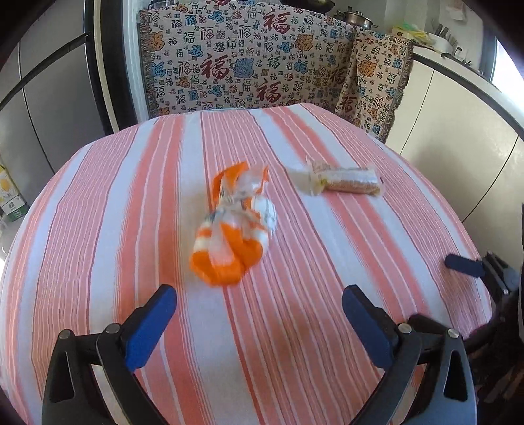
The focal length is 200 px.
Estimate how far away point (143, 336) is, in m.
0.068
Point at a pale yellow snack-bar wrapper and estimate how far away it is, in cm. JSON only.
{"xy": [344, 180], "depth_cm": 18.8}
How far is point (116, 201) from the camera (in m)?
0.167
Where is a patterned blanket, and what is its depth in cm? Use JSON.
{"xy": [249, 59], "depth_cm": 61.8}
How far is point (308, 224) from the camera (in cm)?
17.0
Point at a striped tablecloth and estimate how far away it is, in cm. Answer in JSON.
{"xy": [131, 203], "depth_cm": 16.8}
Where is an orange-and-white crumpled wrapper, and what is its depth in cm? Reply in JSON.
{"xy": [234, 230], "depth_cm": 11.6}
